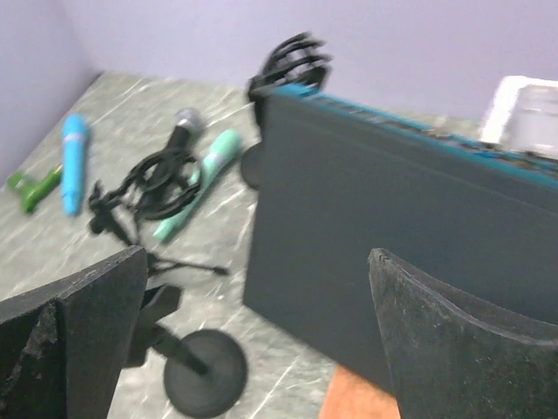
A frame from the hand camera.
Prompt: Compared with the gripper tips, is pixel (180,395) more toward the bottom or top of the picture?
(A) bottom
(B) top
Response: (A) bottom

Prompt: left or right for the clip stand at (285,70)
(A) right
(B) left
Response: (A) right

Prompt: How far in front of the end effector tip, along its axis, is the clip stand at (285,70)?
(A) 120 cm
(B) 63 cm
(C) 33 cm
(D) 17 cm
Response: (C) 33 cm

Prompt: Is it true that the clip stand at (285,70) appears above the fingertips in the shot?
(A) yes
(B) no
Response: (A) yes

